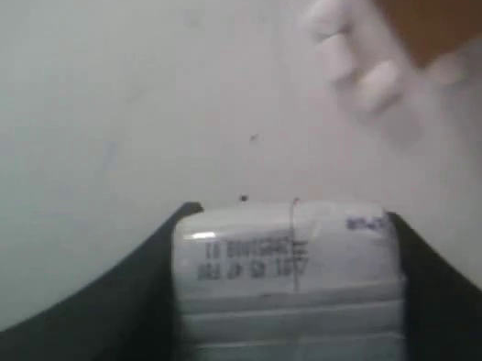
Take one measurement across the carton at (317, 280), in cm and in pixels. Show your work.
Real size ≈ 4.1 cm
Edge pixels: (172, 280), (404, 280)
Size in the image = 404 - 172 = 232 px
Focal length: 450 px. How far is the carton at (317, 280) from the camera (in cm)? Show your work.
Distance from the camera = focal length * real size / size in the image = 450 * 4.1 / 232 = 8.0 cm
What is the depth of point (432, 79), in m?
0.334
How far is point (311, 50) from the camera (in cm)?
33.4
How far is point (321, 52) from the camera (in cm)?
33.1
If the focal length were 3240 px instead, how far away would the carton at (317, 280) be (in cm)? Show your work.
Distance from the camera = focal length * real size / size in the image = 3240 * 4.1 / 232 = 57.3 cm
